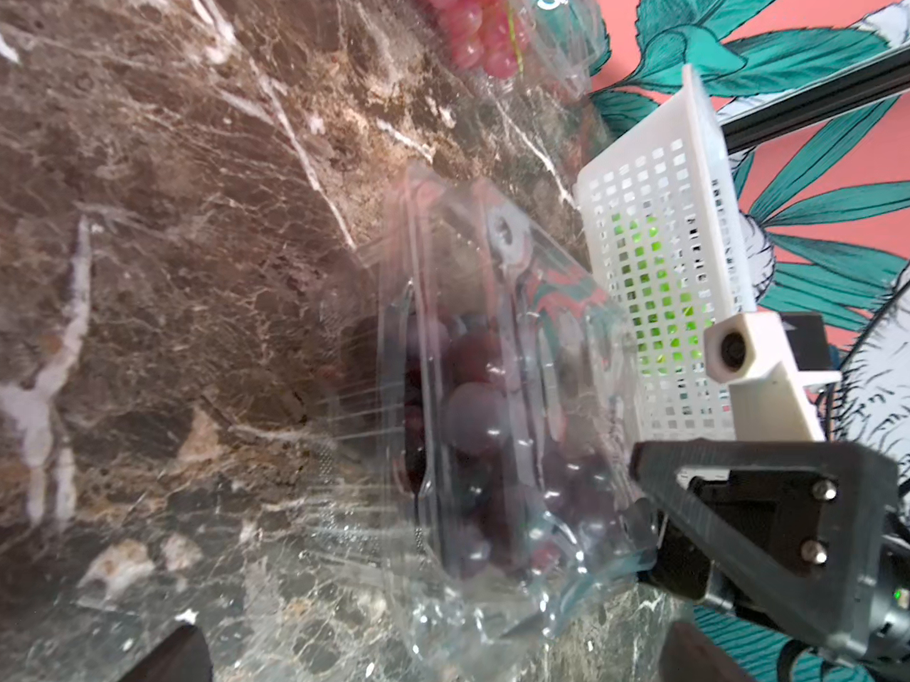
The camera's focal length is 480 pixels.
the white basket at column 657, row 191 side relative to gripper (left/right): Right
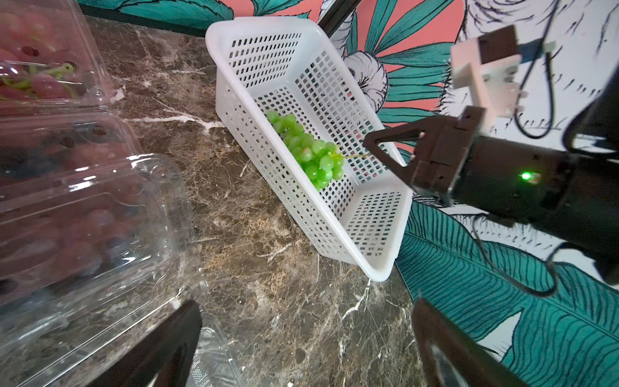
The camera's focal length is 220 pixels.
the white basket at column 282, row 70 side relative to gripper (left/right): Left
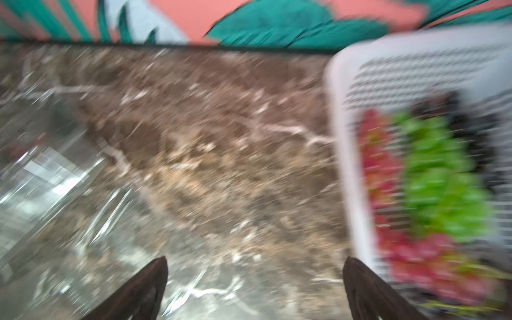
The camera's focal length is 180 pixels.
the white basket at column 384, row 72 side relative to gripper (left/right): Right
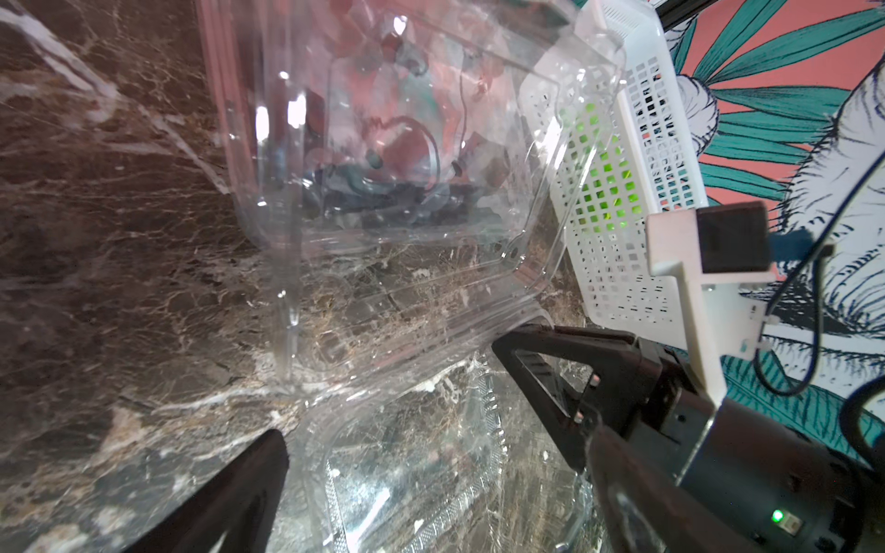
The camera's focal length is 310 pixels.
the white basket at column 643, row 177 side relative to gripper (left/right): Right
